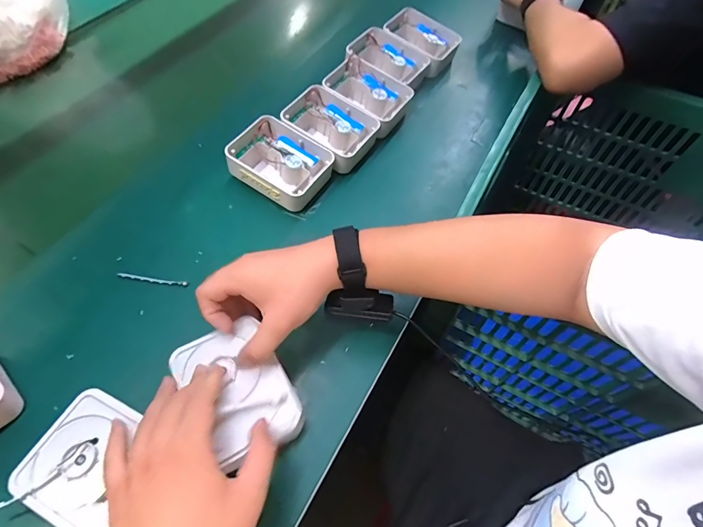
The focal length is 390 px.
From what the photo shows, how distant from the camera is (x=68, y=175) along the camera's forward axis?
0.75 m

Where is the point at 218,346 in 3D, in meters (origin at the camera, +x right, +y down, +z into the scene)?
(-0.136, 0.086, 0.402)

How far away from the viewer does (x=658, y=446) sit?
11.30 inches

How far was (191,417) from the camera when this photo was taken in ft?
1.02

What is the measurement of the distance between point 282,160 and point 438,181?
9.06 inches

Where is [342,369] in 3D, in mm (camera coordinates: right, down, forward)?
(-10, 119, 443)

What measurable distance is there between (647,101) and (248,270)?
0.67 meters

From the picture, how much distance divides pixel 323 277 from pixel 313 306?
1.21 inches

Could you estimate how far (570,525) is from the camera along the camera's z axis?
1.113ft

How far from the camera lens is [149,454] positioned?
28.9 cm

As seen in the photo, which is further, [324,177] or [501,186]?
[501,186]

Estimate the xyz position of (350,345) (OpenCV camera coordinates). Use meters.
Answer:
(-0.001, 0.094, 0.450)

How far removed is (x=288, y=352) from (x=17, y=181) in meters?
0.64

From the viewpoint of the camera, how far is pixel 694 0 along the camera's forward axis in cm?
51.6

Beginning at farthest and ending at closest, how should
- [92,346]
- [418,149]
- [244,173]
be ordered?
[418,149] → [244,173] → [92,346]

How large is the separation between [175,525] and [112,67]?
1.13 metres

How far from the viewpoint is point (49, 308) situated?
456 millimetres

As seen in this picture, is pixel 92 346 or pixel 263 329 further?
pixel 92 346

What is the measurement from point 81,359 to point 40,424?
69 mm

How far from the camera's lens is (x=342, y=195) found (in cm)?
56.7

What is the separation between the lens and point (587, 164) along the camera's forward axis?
739 mm

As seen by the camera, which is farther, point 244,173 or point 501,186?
point 501,186

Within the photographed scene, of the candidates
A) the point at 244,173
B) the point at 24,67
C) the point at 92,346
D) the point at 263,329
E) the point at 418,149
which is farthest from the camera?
the point at 24,67
